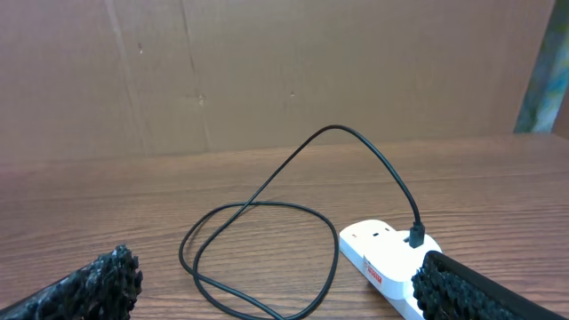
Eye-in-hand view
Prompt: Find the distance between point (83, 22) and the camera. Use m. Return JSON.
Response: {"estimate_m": 0.531}

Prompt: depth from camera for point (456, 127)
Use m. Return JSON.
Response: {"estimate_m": 0.594}

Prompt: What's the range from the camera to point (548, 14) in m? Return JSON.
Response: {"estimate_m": 0.504}

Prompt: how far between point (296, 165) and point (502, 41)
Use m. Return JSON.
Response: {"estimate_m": 0.441}

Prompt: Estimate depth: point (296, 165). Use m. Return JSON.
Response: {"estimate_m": 0.534}

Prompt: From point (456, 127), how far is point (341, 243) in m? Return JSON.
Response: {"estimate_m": 0.432}

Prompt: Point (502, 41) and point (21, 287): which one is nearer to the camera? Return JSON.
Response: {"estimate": "point (21, 287)"}

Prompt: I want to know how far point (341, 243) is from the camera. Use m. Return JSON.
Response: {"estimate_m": 0.321}

